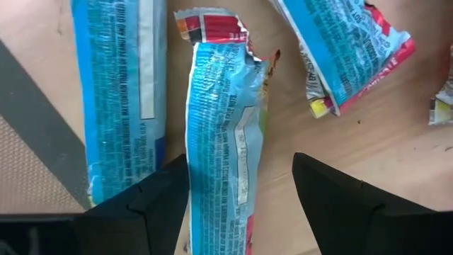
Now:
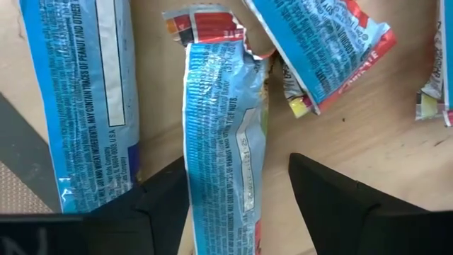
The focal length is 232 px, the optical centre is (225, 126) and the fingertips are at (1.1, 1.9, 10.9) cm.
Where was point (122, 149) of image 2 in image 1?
[150, 141]
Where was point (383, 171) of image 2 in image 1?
[394, 172]
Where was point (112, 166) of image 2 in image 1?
[139, 157]
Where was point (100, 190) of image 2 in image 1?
[127, 180]
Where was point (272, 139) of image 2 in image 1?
[285, 138]
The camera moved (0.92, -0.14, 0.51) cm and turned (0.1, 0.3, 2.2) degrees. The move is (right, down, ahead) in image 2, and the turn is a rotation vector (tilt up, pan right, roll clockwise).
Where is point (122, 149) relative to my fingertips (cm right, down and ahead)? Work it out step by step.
Match in image 1: (150, 141)
Lens distortion: small
Corrected for the turn = (150, 141) rotated by (-0.1, -0.3, -2.2) degrees = (149, 144)
Disparity in x = 149 − 122 = 27 px
Pixels from centre = 149 − 225 = -76 px
Depth = (focal length × move right − pixels from centre × move ahead) / disparity = (232 × 0.92 − (-76) × 0.51) / 27 = (213.44 − (-38.76)) / 27 = 252.2 / 27 = 9.3 cm
Right of the camera = (x − centre x) × depth / focal length = (122 − 225) × 9.3 / 232 = -4.1 cm
Down from the camera = (y − centre y) × depth / focal length = (149 − 126) × 9.3 / 232 = 0.9 cm
From the fingertips = (right, down, depth) − fingertips = (-4.1, 0.9, 9.3) − (1.1, 1.9, 10.9) = (-5.2, -1.0, -1.6) cm
If I closed now, would that point be between the fingertips? no
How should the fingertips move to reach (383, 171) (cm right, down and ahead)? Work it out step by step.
Match in image 1: (394, 172)
Lens distortion: small
Corrected for the turn = (394, 172) rotated by (-0.1, -0.3, -2.2) degrees = (394, 166)
Disparity in x = 394 − 383 = 11 px
Pixels from centre = 394 − 225 = 169 px
Depth = (focal length × move right − pixels from centre × move ahead) / disparity = (232 × 0.92 − 169 × 0.51) / 11 = (213.44 − 86.19) / 11 = 127.25 / 11 = 11.6 cm
Right of the camera = (x − centre x) × depth / focal length = (383 − 225) × 11.6 / 232 = 7.9 cm
Down from the camera = (y − centre y) × depth / focal length = (171 − 126) × 11.6 / 232 = 2.2 cm
From the fingertips = (right, down, depth) − fingertips = (7.9, 2.2, 11.6) − (1.1, 1.9, 10.9) = (6.8, 0.3, 0.7) cm
If I closed now, would that point be between the fingertips? no
